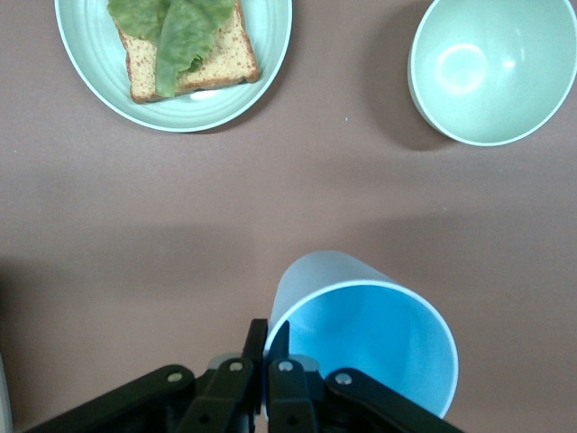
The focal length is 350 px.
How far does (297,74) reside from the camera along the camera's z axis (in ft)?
1.075

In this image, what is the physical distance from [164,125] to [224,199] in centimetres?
8.8

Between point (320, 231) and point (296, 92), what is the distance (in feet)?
0.452

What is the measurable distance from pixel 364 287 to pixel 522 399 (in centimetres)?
33.3

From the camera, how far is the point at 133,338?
14.96 inches

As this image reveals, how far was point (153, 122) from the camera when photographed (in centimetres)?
31.6

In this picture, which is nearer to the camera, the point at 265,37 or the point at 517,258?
the point at 265,37

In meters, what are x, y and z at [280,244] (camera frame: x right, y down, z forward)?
(-0.011, 0.024, 0.361)

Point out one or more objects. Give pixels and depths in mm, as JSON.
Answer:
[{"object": "grip", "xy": [256, 350], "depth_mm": 132}]

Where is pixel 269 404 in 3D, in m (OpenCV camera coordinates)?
(-0.006, 0.051, 0.096)

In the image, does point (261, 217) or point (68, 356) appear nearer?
point (261, 217)

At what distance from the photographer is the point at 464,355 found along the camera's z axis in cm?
39.1

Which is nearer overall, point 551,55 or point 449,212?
point 551,55

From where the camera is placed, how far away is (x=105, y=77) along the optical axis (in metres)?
0.314

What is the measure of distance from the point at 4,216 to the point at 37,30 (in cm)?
18.3

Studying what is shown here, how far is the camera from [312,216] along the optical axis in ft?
1.166

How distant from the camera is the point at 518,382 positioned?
1.308ft

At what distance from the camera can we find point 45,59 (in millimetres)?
321
